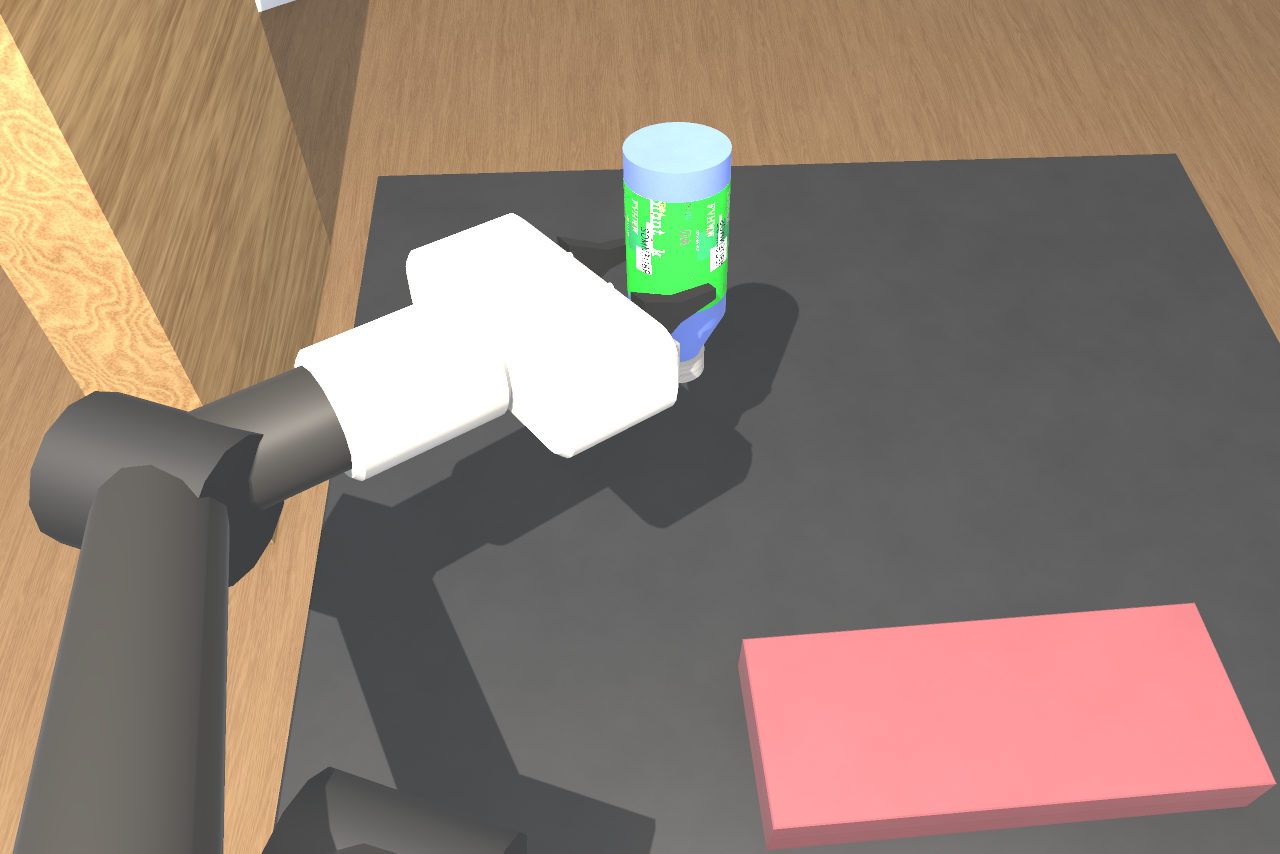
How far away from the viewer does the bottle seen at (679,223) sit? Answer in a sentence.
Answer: Its depth is about 50.4cm.
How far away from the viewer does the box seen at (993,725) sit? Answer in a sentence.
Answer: Its depth is about 55.2cm.
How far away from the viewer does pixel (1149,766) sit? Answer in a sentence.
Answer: Its depth is about 53.9cm.
